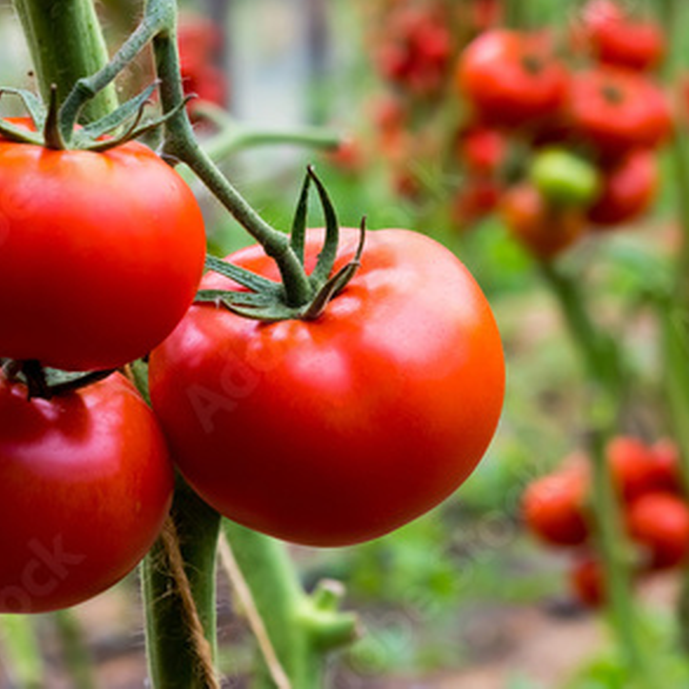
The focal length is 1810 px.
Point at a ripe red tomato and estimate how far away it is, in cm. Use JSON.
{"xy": [335, 396], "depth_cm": 47.4}
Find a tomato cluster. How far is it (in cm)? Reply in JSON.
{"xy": [565, 125], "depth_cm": 102.6}
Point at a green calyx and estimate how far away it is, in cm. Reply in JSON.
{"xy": [67, 125], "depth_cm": 44.8}
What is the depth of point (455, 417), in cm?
47.7
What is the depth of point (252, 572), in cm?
56.5
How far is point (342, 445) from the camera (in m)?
0.473
